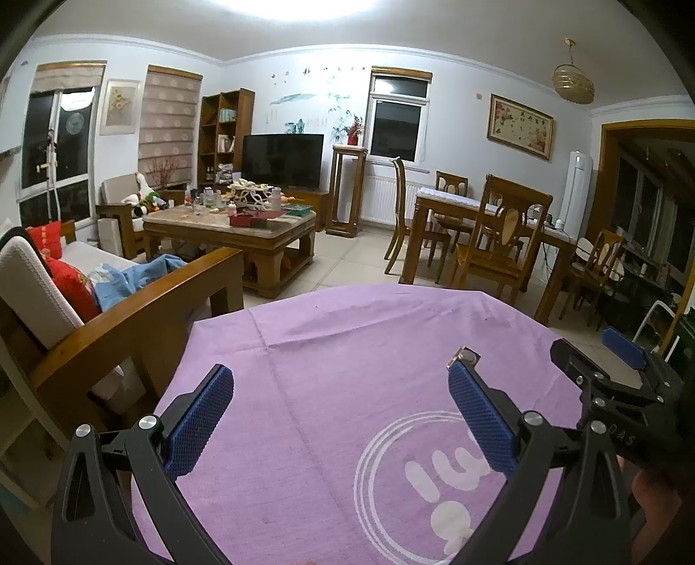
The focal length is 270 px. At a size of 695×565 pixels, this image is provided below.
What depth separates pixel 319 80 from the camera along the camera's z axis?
116.54 inches

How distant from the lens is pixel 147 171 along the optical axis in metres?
2.703

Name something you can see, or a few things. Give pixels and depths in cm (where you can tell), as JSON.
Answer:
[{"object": "purple cloth", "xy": [347, 347], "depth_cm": 29.6}, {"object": "small foil pack", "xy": [464, 356]}]

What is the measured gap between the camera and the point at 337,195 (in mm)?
3372

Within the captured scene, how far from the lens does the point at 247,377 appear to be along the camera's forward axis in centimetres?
24.1

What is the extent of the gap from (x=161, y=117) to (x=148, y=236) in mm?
2050

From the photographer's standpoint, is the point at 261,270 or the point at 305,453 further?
the point at 261,270

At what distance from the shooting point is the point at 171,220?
188.0 cm

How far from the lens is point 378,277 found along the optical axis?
2.320 m

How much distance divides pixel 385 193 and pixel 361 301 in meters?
3.405

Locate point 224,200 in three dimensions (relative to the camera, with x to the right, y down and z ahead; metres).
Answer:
(-1.089, -0.842, 2.236)

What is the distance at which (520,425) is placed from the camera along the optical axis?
0.204 ft

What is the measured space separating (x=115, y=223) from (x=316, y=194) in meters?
2.454

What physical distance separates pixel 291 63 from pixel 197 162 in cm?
212.8

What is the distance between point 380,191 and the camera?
3471mm

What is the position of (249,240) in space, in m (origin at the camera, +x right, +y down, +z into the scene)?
(-0.607, -0.328, 1.666)

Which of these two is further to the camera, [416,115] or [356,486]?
[416,115]

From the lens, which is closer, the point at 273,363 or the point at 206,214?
the point at 273,363
